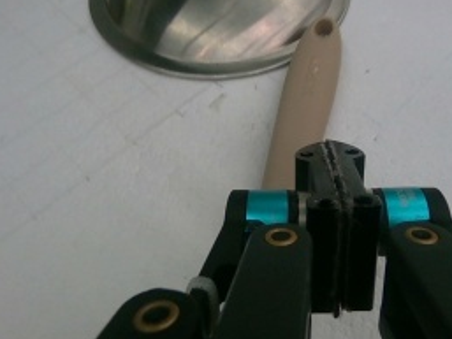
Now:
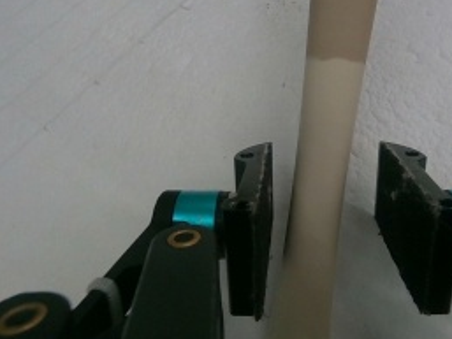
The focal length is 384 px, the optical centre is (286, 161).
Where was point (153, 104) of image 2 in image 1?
[134, 211]
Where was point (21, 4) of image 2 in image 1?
[36, 82]
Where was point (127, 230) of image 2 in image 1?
[88, 336]
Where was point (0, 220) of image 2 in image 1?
out of view
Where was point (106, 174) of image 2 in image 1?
[80, 276]
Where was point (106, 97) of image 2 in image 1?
[94, 196]
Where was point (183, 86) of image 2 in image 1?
[163, 198]
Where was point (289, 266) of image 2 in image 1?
out of view
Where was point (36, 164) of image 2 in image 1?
[20, 253]
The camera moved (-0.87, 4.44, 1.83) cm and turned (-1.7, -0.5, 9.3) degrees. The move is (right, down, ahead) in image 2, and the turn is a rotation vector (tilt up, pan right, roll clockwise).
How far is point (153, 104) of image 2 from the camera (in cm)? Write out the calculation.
Same point in image 1: (134, 211)
Lens distortion: small
Without the rotation = (134, 211) rotated by (1.7, 0.5, -9.3) degrees = (148, 223)
Disparity in y = 223 - 104 = 119 px
Pixels from centre = 223 - 161 = 62 px
Depth = (focal length × move down - pixels from centre × move ahead) / disparity = (384 × 4.44 - 62 × 1.83) / 119 = (1704.96 - 113.46) / 119 = 1591.5 / 119 = 13.4 cm
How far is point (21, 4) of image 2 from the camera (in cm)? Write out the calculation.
Same point in image 1: (36, 82)
Lens distortion: small
Without the rotation = (36, 82) rotated by (1.7, 0.5, -9.3) degrees = (29, 112)
Disparity in y = 112 - 4 = 108 px
Pixels from centre = 112 - 161 = -49 px
Depth = (focal length × move down - pixels from centre × move ahead) / disparity = (384 × 4.44 - (-49) × 1.83) / 108 = (1704.96 - (-89.67)) / 108 = 1794.63 / 108 = 16.6 cm
